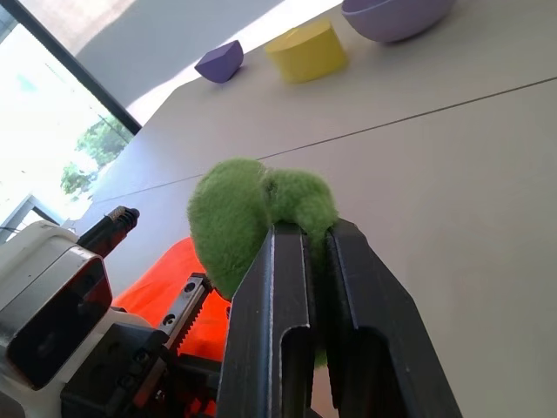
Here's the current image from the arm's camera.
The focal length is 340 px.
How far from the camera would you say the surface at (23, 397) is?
about 12.4cm
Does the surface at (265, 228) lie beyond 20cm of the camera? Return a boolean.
false
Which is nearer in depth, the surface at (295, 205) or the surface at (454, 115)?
the surface at (295, 205)
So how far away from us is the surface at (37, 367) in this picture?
about 11.3cm
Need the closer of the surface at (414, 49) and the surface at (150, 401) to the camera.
the surface at (150, 401)
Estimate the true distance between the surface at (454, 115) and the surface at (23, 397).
about 29.2cm
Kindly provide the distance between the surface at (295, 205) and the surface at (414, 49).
about 33.1cm
